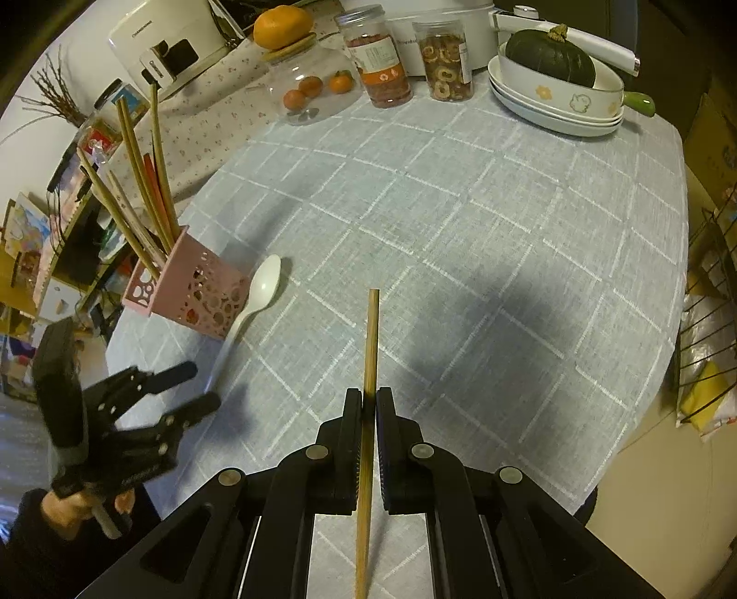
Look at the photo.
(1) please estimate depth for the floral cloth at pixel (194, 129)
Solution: About 44.6 centimetres from the camera.
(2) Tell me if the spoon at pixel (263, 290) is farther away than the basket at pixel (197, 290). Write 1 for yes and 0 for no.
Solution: 1
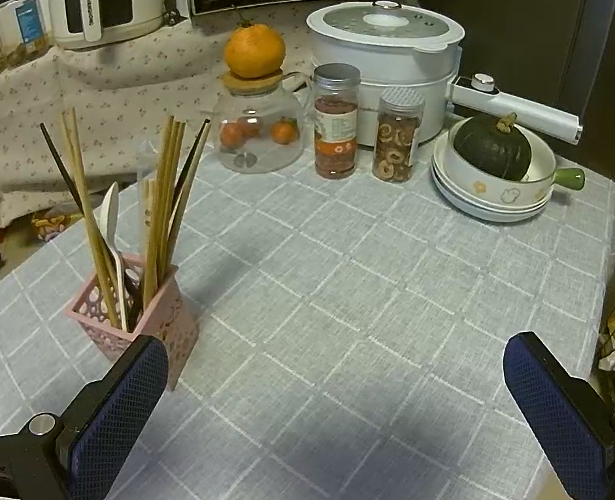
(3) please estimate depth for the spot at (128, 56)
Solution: About 61.4 centimetres from the camera.
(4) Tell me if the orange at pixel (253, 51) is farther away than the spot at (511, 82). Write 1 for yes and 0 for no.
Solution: 0
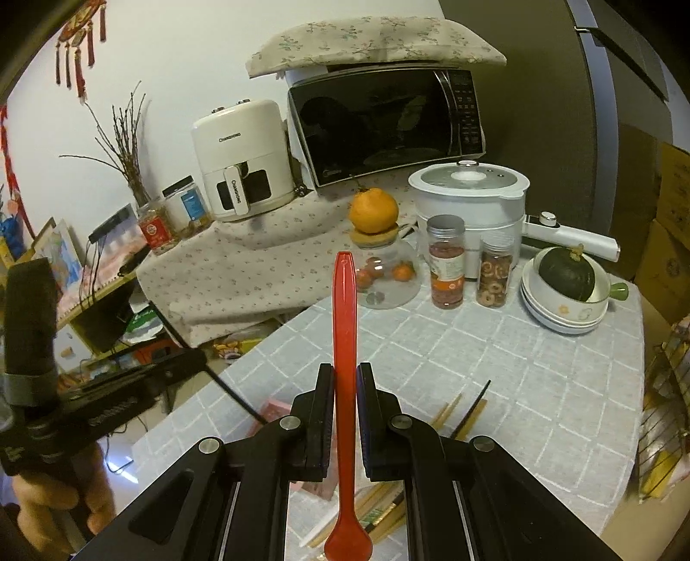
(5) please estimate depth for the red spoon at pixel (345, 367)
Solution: About 11.2 centimetres from the camera.
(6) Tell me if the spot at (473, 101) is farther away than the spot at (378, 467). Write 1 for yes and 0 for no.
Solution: 1
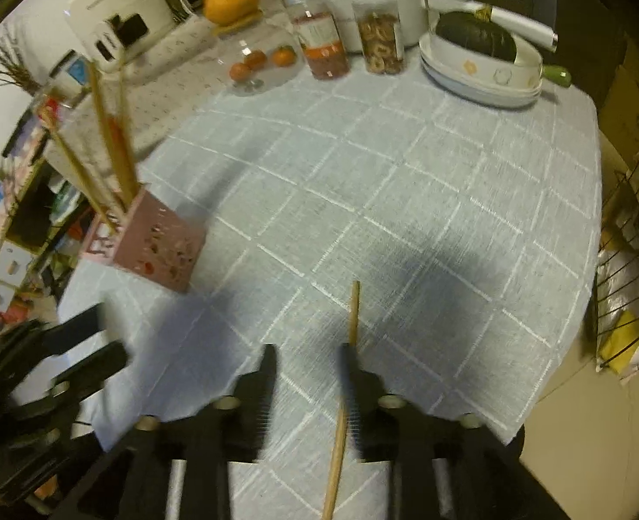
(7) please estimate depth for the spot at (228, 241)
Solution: About 26.1 centimetres from the camera.
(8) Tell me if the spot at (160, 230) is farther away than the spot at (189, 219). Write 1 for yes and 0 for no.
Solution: 0
